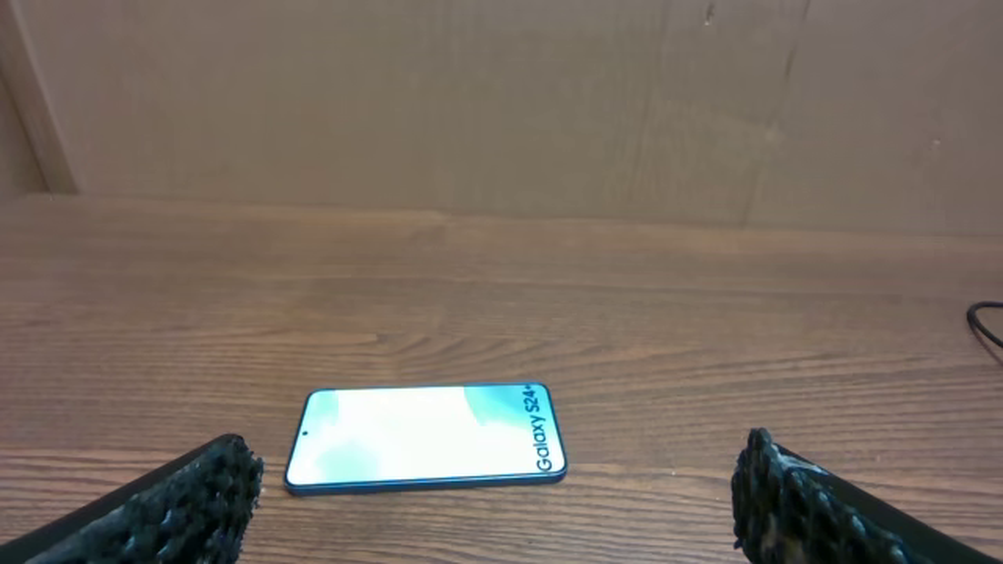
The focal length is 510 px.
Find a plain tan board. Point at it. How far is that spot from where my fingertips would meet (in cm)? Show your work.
Where the fingertips would meet: at (497, 463), depth ≈ 9.5 cm
Plain tan board: at (566, 107), depth ≈ 56.1 cm
Forward = object depth − fingertip depth = 56.1 − 9.5 = 46.6 cm
Right of the fingertips ≈ 7.1 cm
Down from the fingertips ≈ -22.7 cm
Total distance = √(forward² + right² + down²) = √(46.6² + 7.1² + (-22.7)²) = 52.3 cm
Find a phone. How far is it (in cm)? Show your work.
Pixel: (433, 436)
Edges: (293, 443), (558, 433)
Size in the image = √((558 − 293)² + (443 − 433)²) = 265 px
Actual size ≈ 15.6 cm
Depth = focal length × actual size ÷ size in the image = 510 × 15.6 ÷ 265 = 30.0 cm
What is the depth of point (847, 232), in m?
0.622
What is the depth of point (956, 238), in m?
0.619
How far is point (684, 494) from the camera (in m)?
0.286
